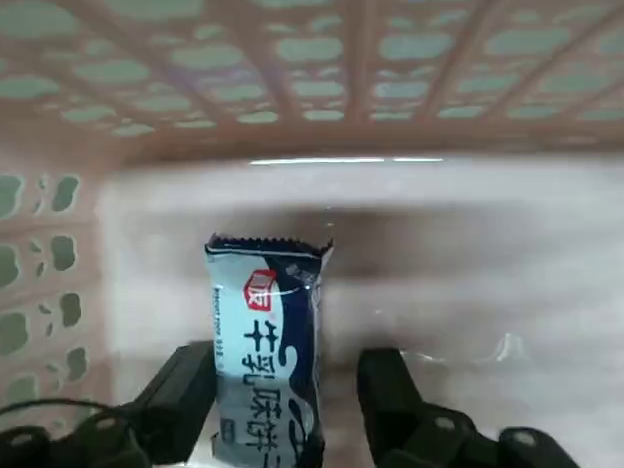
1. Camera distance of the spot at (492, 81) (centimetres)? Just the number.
9.7
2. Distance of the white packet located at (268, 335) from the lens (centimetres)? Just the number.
14.1
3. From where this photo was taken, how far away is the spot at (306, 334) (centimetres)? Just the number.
14.2
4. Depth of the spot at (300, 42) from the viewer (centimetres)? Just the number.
7.7
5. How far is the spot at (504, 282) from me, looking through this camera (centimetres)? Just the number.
15.2
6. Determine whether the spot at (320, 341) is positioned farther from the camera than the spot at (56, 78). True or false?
True
